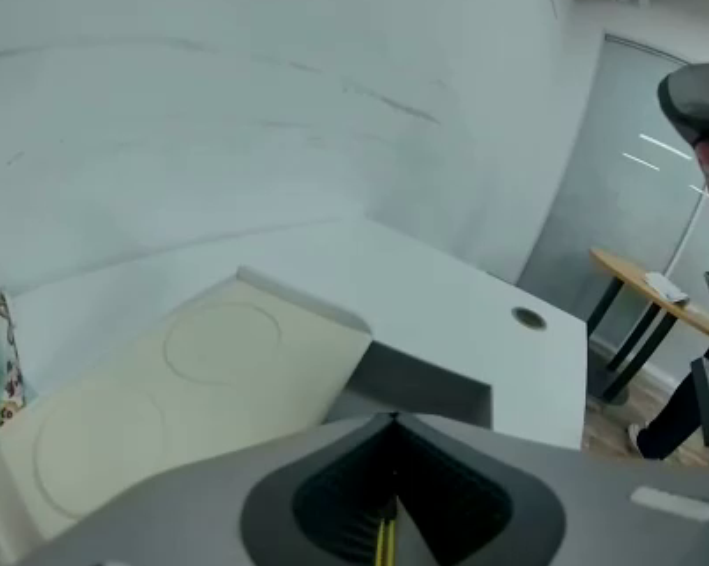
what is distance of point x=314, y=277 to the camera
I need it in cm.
42.3 cm
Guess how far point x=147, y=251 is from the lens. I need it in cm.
39.5 cm
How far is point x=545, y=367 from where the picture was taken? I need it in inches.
11.4 in
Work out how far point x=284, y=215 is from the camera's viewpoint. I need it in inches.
22.4 in
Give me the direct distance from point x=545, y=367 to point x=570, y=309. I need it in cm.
219.3 cm
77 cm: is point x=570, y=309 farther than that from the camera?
Yes
